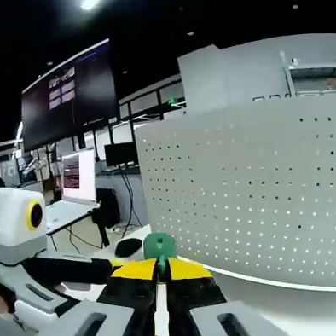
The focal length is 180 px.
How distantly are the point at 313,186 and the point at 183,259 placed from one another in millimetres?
372

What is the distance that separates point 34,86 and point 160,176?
2.641ft

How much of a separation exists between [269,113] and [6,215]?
35.5 cm

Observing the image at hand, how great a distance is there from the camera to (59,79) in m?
0.606

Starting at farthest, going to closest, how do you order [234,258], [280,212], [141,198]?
[141,198]
[234,258]
[280,212]

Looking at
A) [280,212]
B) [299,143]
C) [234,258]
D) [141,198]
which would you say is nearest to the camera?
[299,143]

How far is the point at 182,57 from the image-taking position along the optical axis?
2823mm

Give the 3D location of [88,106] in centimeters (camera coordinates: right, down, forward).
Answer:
(-29.0, -23.1, 59.0)

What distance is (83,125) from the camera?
0.608 metres

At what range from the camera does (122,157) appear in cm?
283.3

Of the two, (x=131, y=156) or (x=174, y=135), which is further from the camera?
(x=131, y=156)

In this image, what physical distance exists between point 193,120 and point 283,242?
0.299 meters

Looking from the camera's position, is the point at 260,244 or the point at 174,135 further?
the point at 174,135

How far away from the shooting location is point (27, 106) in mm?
680

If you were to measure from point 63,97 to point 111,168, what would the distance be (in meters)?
2.558

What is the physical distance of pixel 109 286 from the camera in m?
0.064

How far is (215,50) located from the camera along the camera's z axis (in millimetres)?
2481

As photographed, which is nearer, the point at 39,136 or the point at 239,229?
the point at 239,229

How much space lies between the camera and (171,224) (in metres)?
0.455

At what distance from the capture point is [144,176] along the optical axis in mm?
487

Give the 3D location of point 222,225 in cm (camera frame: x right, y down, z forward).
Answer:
(11.5, 12.0, 35.5)

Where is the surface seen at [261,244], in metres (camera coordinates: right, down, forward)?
(0.187, 0.149, 0.300)

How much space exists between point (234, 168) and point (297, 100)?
171 mm
